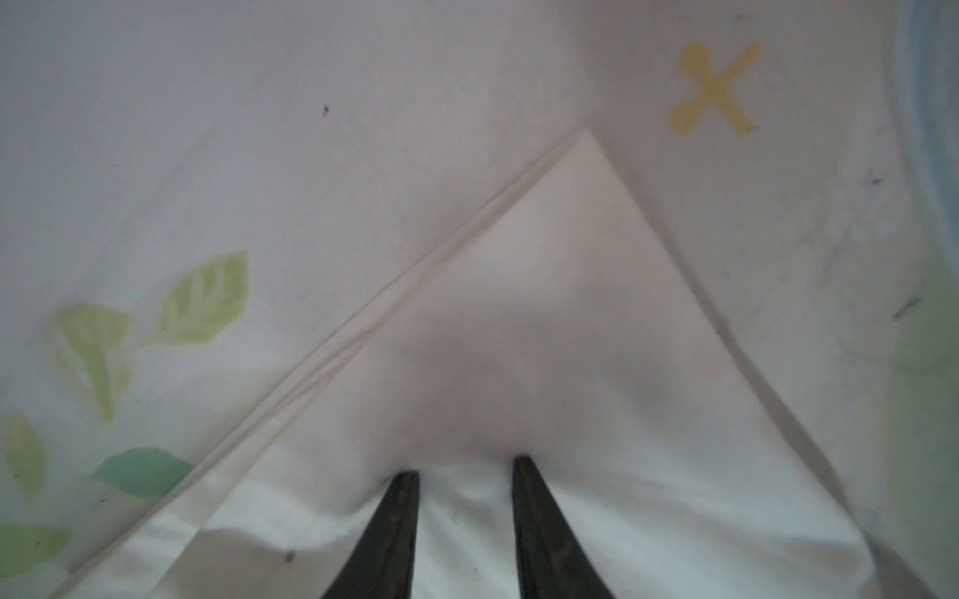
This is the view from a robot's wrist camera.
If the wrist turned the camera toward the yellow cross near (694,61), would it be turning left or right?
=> Right.
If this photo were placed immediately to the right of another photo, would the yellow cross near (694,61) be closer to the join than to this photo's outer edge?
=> No.
